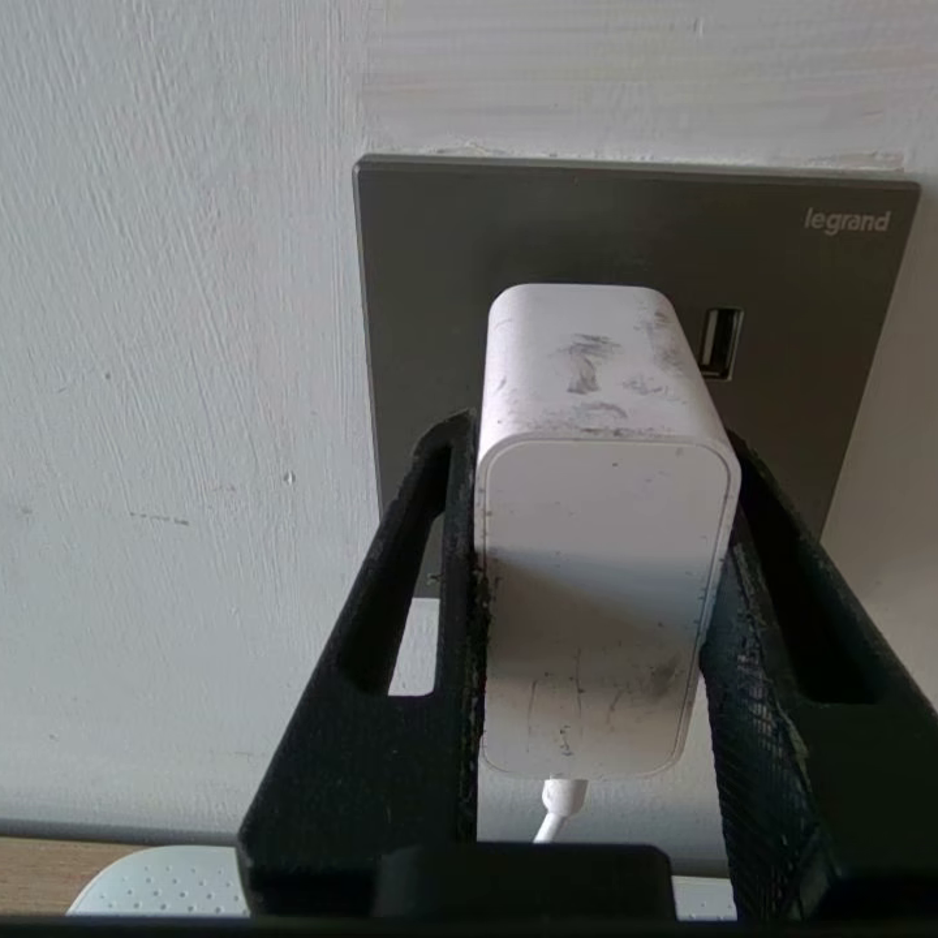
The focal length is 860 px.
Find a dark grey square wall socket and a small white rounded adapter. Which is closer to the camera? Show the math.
Dark grey square wall socket: at (456, 261), depth: about 14.3 cm
Small white rounded adapter: at (601, 523), depth: about 9.8 cm
Compare the depths: 9.8 < 14.3
Answer: small white rounded adapter
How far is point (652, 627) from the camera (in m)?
0.11
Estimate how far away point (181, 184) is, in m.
0.15
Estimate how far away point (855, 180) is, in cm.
13.5
